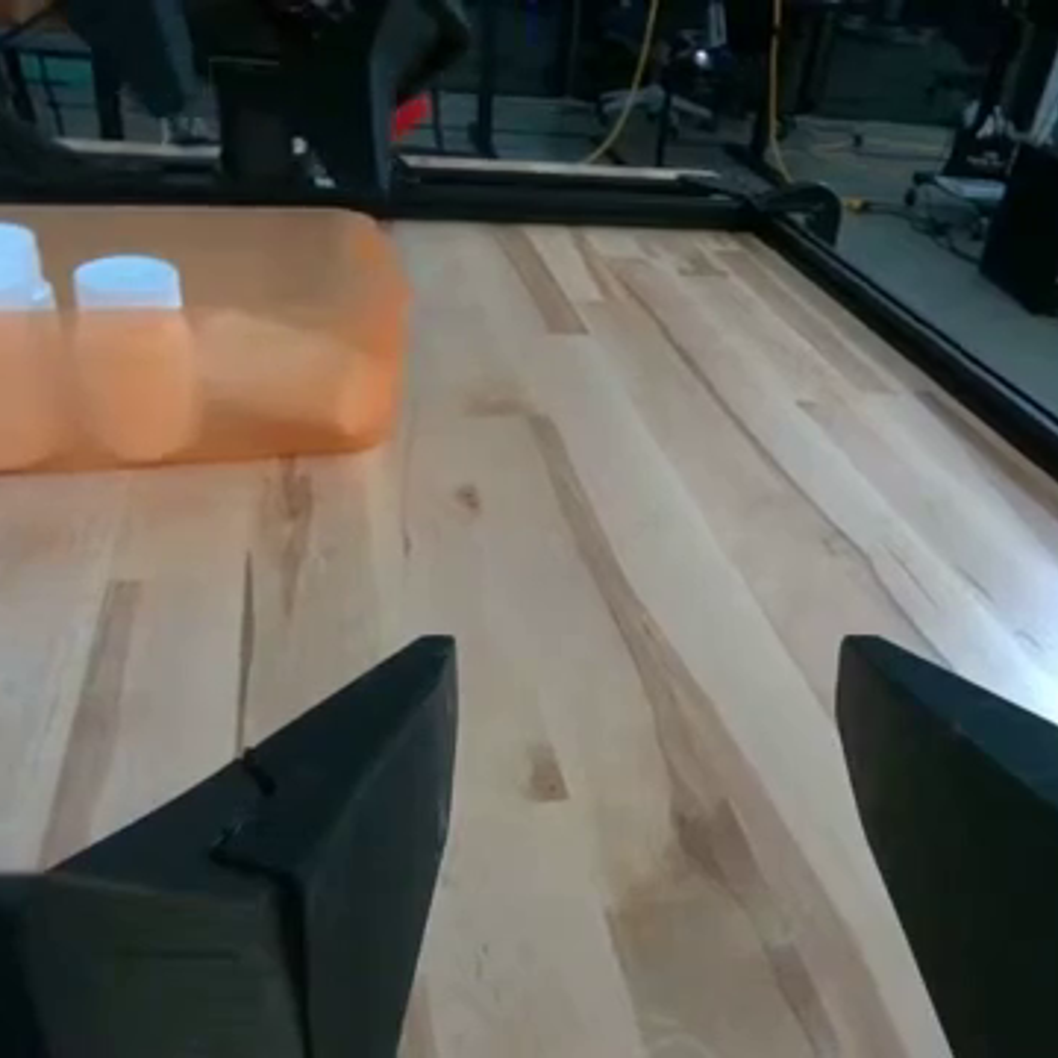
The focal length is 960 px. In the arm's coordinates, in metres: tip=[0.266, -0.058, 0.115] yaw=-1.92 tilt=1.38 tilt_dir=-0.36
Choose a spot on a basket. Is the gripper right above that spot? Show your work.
Basket: pixel (280, 348)
Going straight down, the gripper lands: below the image
Gap right in the image ~ -0.122 m
Gap up in the image ~ 0.274 m
Image right, in the arm's axes = (cos(yaw), sin(yaw)) = (cos(-1.92), sin(-1.92)) = (-0.342, -0.940)
Image up, in the arm's axes = (-sin(yaw), cos(yaw)) = (0.940, -0.342)
Move = gap right * image right + gap up * image up = -0.122 * (-0.342, -0.940) + 0.274 * (0.940, -0.342) = (0.299, 0.021) m
Goal = tip + move = (0.266, -0.058) + (0.299, 0.021) = (0.565, -0.037) m
Length of the move = sqrt(0.299**2 + 0.021**2) = 0.300 m
Lined up (within 0.02 m)? 0.300 >= 0.02, so no
